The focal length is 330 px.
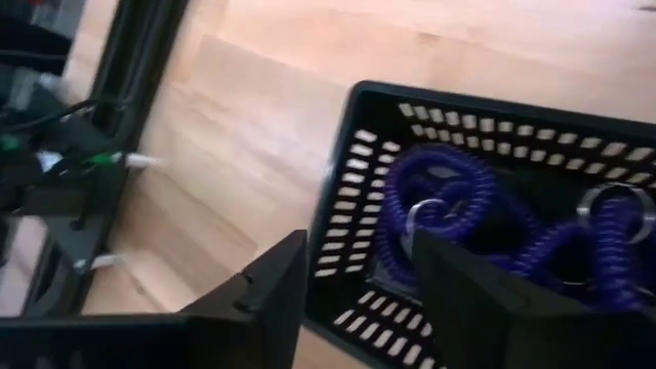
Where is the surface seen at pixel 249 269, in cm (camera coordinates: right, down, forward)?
(-1.9, 1.9, 7.7)

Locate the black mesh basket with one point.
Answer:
(349, 185)

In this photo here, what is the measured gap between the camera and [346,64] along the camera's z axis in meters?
0.208

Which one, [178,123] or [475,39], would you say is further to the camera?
[178,123]

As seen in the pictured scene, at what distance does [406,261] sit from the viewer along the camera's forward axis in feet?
0.568

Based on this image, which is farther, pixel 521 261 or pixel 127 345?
pixel 521 261

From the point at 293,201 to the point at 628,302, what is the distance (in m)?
0.170

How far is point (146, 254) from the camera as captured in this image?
30.0 centimetres

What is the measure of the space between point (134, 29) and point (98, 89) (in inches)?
2.74

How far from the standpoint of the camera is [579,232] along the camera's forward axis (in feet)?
0.410

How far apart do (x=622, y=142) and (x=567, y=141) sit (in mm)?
16

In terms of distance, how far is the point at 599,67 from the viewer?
0.145 meters

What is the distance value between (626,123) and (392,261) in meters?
0.110

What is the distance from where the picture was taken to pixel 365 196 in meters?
0.167

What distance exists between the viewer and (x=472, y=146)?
15.5 centimetres

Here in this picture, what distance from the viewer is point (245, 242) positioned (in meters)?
0.242

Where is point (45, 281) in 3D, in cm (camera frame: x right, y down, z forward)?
(-30.9, 10.3, 35.6)

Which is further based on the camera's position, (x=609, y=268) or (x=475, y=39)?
(x=475, y=39)
